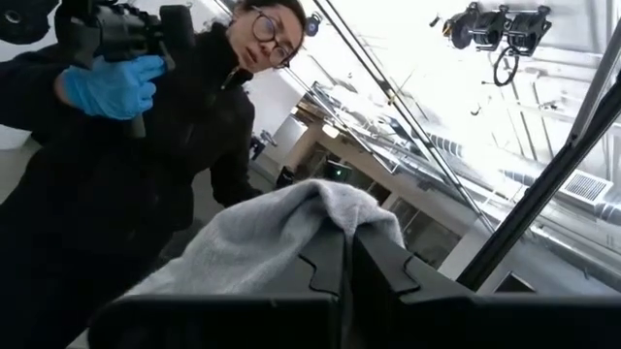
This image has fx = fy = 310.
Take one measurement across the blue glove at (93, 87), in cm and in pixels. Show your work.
True size ~ 13.4 cm
Endpoints: (56, 87), (155, 87)
Apparent size = 155 - 56 = 99 px
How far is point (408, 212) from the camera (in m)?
5.06
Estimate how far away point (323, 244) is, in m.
0.08
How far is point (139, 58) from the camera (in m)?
0.37
